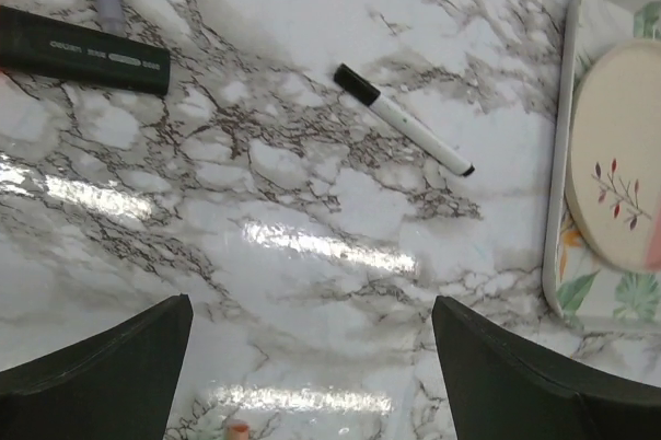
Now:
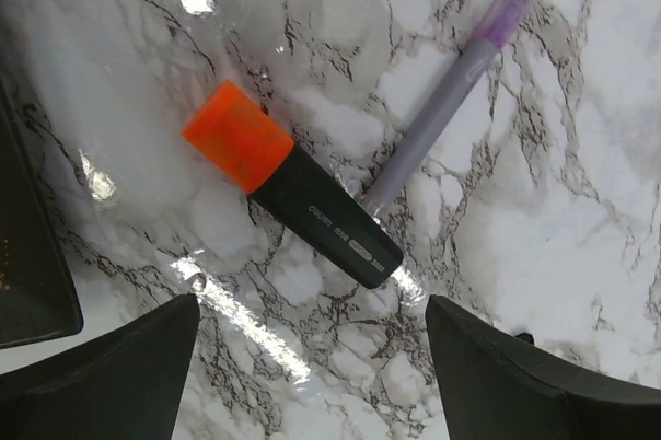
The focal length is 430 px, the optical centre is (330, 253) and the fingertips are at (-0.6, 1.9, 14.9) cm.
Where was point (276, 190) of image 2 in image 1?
[10, 41]
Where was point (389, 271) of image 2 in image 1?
[165, 66]
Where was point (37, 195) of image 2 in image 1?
out of view
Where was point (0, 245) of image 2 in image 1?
out of view
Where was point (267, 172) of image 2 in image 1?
out of view
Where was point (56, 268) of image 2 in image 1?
out of view
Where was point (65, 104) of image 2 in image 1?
out of view
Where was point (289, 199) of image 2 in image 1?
[27, 43]
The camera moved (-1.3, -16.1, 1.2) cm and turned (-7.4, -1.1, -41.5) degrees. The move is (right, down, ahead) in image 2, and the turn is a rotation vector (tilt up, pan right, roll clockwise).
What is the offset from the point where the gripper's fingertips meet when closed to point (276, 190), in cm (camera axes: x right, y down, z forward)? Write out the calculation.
In image 1: (10, 41)
Lens distortion: small
Without the rotation = (10, 41) rotated by (7.4, 1.1, 41.5) degrees = (250, -205)
Parallax in y = -205 − 190 = -395 px
Pixels from centre = -205 − 253 = -458 px
Depth = (focal length × move down − pixels from centre × move ahead) ÷ parallax = (430 × (-16.1) − (-458) × 1.2) ÷ (-395) = (-6923 − (-549.6)) ÷ (-395) = -6373.4 ÷ (-395) = 16.1 cm
Right of the camera = (x − centre x) × depth ÷ focal length = (276 − 330) × 16.1 ÷ 430 = -2.0 cm
Down from the camera = (y − centre y) × depth ÷ focal length = (190 − 253) × 16.1 ÷ 430 = -2.4 cm
From the fingertips = (right, down, depth) − fingertips = (-2.0, -2.4, 16.1) − (-0.6, 1.9, 14.9) = (-1.4, -4.3, 1.2) cm
Between the fingers? no
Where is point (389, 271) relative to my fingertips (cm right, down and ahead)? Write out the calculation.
In image 1: (165, 66)
Lens distortion: small
Without the rotation = (165, 66) rotated by (7.4, 1.1, 41.5) degrees = (359, -66)
Parallax in y = -66 − 271 = -337 px
Pixels from centre = -66 − 253 = -319 px
Depth = (focal length × move down − pixels from centre × move ahead) ÷ parallax = (430 × (-16.1) − (-319) × 1.2) ÷ (-337) = (-6923 − (-382.8)) ÷ (-337) = -6540.2 ÷ (-337) = 19.4 cm
Right of the camera = (x − centre x) × depth ÷ focal length = (389 − 330) × 19.4 ÷ 430 = 2.7 cm
Down from the camera = (y − centre y) × depth ÷ focal length = (271 − 253) × 19.4 ÷ 430 = 0.8 cm
From the fingertips = (right, down, depth) − fingertips = (2.7, 0.8, 19.4) − (-0.6, 1.9, 14.9) = (3.3, -1.1, 4.5) cm
Between the fingers? no
